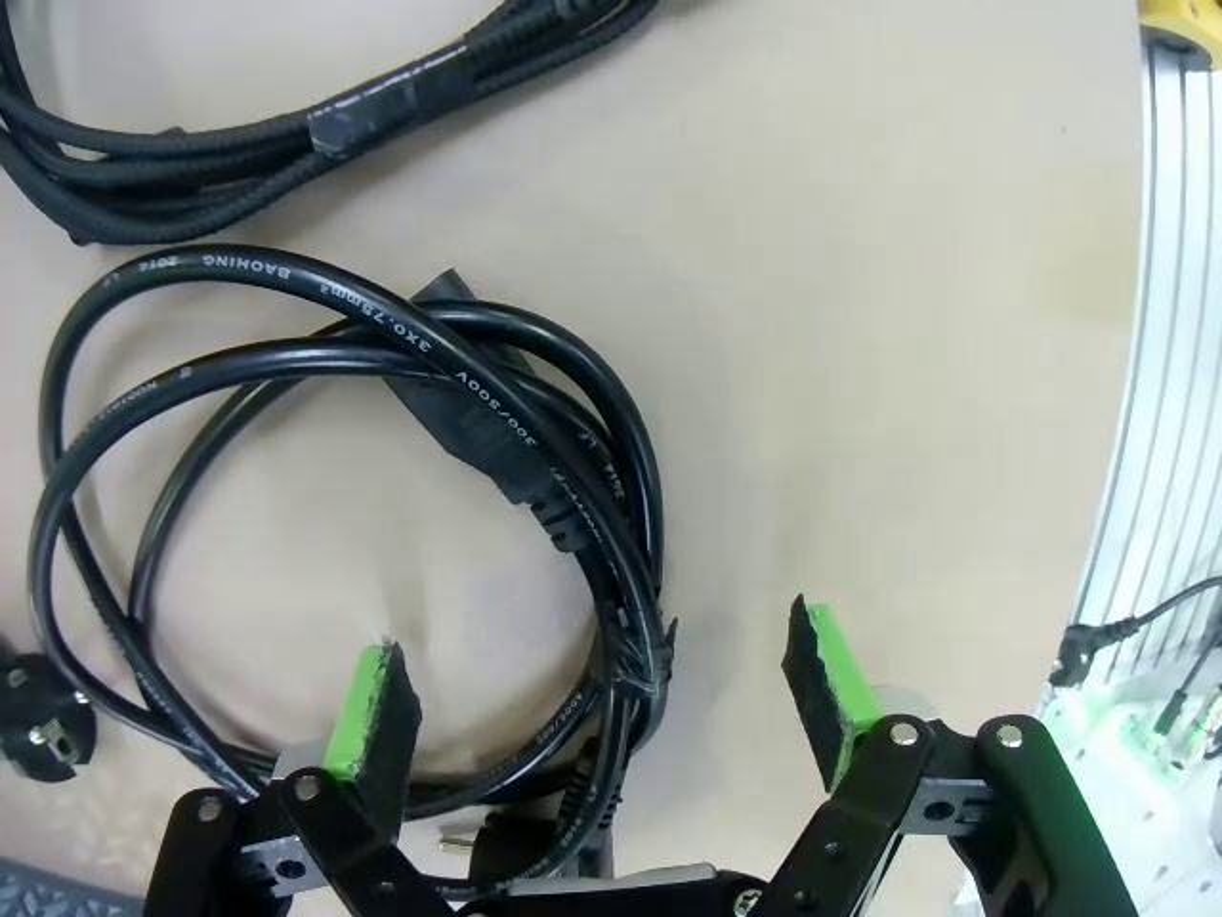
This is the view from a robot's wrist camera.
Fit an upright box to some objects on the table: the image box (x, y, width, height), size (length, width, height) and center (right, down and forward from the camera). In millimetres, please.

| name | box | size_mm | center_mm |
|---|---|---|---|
| coiled black power cable | [29, 246, 645, 631] | [162, 141, 28] | [-64, 29, 136] |

